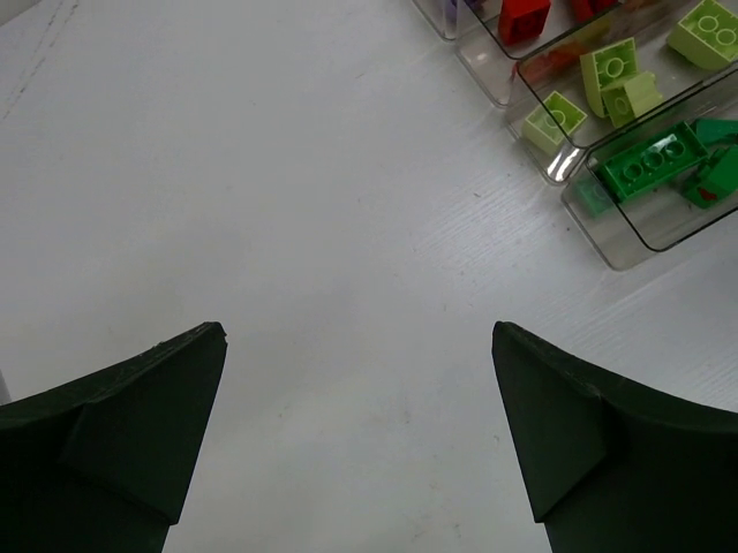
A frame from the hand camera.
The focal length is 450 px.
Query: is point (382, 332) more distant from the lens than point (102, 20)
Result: no
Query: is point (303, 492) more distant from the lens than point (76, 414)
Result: yes
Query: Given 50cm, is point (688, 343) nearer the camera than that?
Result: yes
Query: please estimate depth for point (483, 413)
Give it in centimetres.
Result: 32.3
